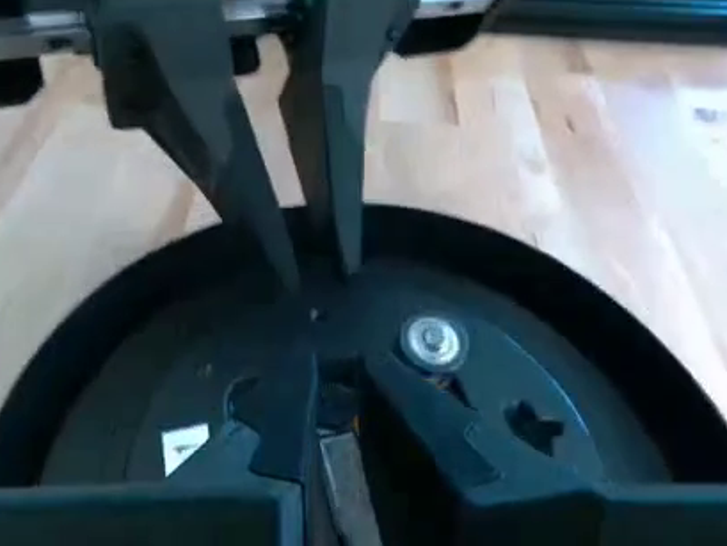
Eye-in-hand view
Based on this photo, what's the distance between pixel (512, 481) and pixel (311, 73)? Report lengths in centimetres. about 12.7cm
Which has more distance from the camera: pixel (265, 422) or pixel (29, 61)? pixel (29, 61)
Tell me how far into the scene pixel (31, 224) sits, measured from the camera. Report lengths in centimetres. about 24.6cm
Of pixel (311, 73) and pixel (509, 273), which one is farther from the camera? pixel (509, 273)
